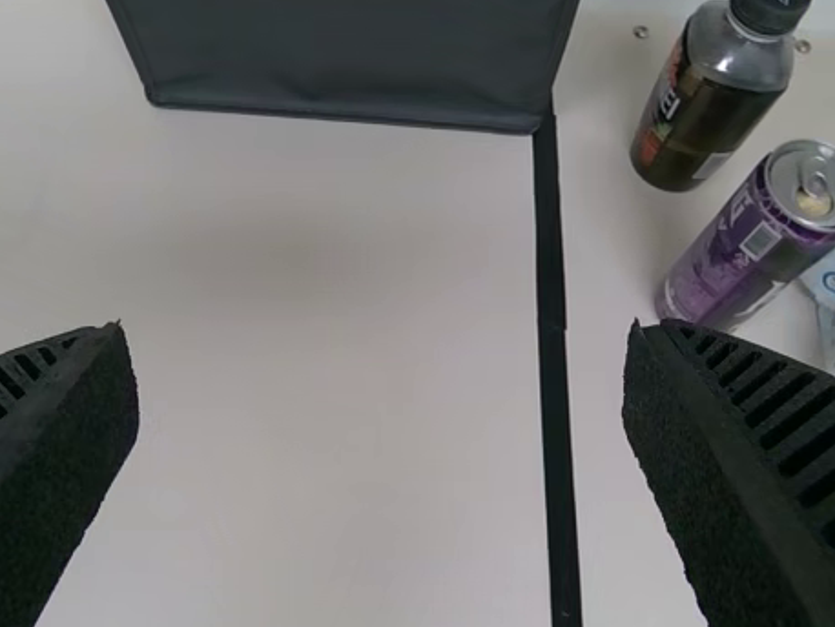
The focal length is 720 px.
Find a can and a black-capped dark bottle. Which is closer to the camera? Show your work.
Can: at (804, 197), depth: about 35.3 cm
Black-capped dark bottle: at (724, 77), depth: about 42.1 cm
Depths: 35.3 < 42.1
Closer: can
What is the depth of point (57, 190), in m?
0.492
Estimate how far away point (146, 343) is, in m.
0.451
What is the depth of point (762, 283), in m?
0.388
